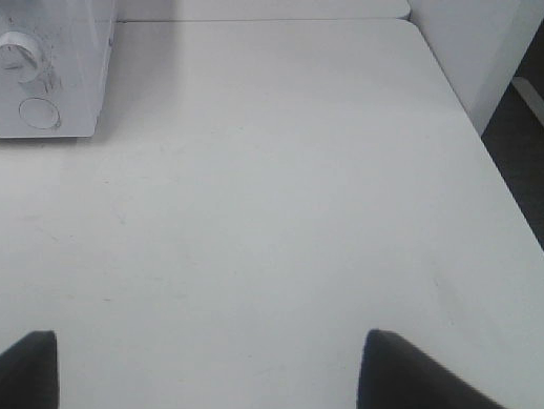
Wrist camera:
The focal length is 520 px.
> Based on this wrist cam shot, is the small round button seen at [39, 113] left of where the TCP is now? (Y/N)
Y
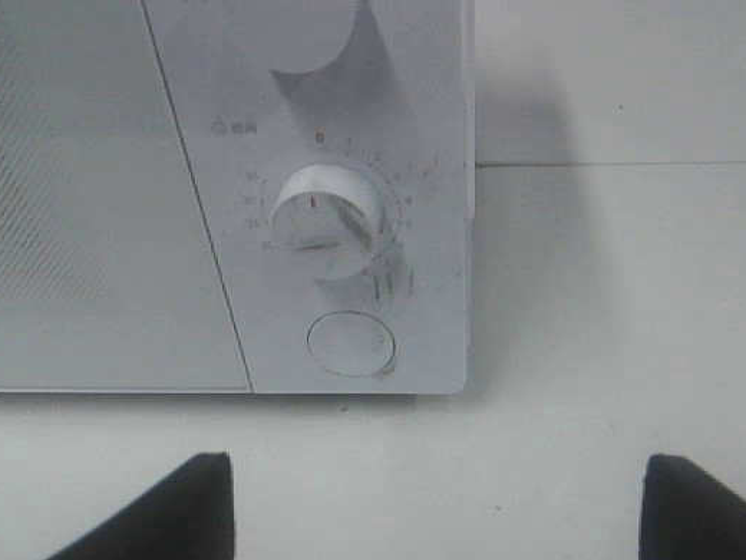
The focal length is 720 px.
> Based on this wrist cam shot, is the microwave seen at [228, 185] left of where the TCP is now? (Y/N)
Y
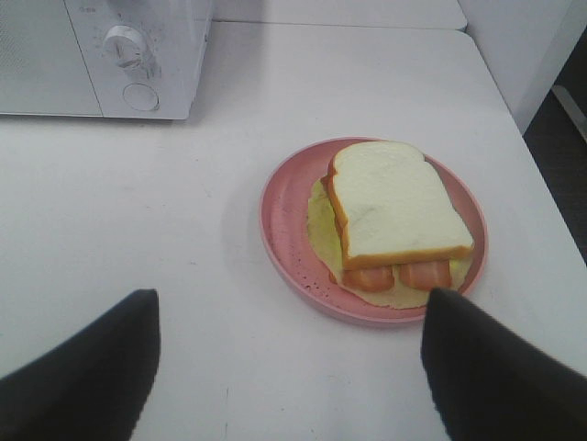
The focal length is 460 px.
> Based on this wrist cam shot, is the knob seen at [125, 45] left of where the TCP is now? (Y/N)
Y
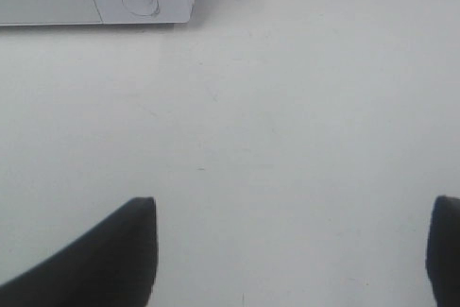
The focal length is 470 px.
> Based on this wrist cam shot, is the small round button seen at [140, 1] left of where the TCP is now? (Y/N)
Y
